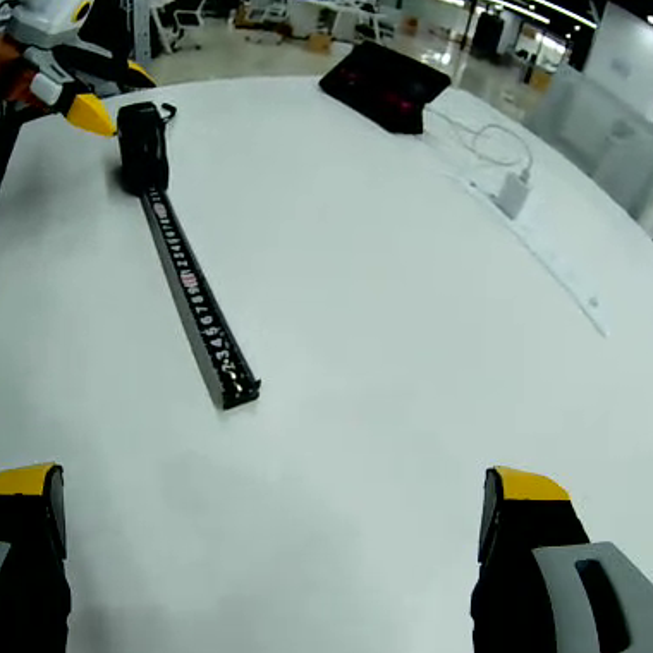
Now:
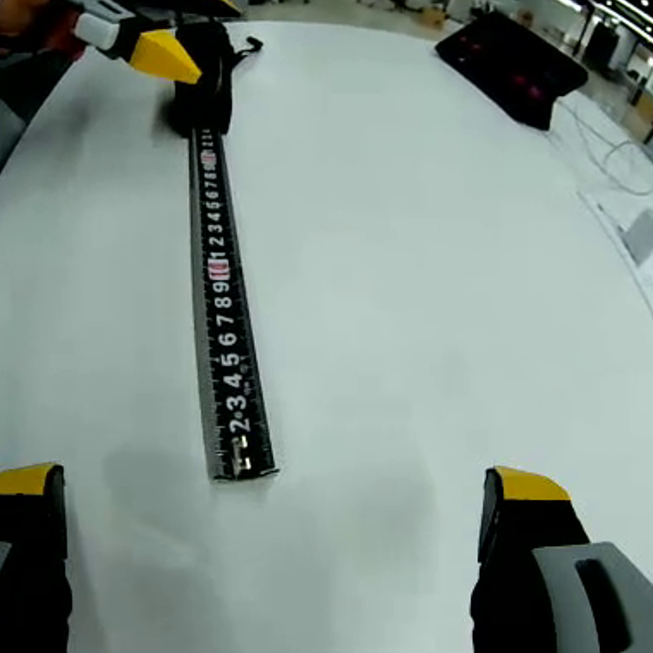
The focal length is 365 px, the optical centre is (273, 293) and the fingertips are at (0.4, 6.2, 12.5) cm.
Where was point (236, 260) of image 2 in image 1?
[200, 276]
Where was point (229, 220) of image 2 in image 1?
[188, 250]
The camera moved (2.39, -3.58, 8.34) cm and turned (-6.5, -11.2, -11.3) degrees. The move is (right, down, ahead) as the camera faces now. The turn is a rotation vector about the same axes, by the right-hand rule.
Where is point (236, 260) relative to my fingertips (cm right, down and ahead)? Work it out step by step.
Same point in image 1: (200, 276)
Lens distortion: small
Corrected for the turn = (200, 276) rotated by (6.5, 11.2, 11.3) degrees = (280, 228)
Shift in x = 280 - 236 = 44 px
Pixels from centre = 280 - 273 = 7 px
Depth = (focal length × move right - pixels from centre × move ahead) / shift = (365 × 2.39 - 7 × 8.34) / 44 = (872.35 - 58.38) / 44 = 813.97 / 44 = 18.5 cm
Right of the camera = (x - centre x) × depth / focal length = (236 - 273) × 18.5 / 365 = -1.9 cm
Down from the camera = (y - centre y) × depth / focal length = (260 - 293) × 18.5 / 365 = -1.7 cm
Offset = (right, down, depth) - fingertips = (-1.9, -1.7, 18.5) - (0.4, 6.2, 12.5) = (-2.3, -7.9, 6.0) cm
Between the fingers? no
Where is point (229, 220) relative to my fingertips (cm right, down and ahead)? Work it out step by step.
Same point in image 1: (188, 250)
Lens distortion: small
Corrected for the turn = (188, 250) rotated by (6.5, 11.2, 11.3) degrees = (273, 200)
Shift in x = 273 - 229 = 44 px
Pixels from centre = 273 - 273 = 0 px
Depth = (focal length × move right - pixels from centre × move ahead) / shift = (365 × 2.39 - 0 × 8.34) / 44 = (872.35 - 0) / 44 = 872.35 / 44 = 19.8 cm
Right of the camera = (x - centre x) × depth / focal length = (229 - 273) × 19.8 / 365 = -2.4 cm
Down from the camera = (y - centre y) × depth / focal length = (220 - 293) × 19.8 / 365 = -4.0 cm
Offset = (right, down, depth) - fingertips = (-2.4, -4.0, 19.8) - (0.4, 6.2, 12.5) = (-2.8, -10.2, 7.3) cm
Between the fingers? no
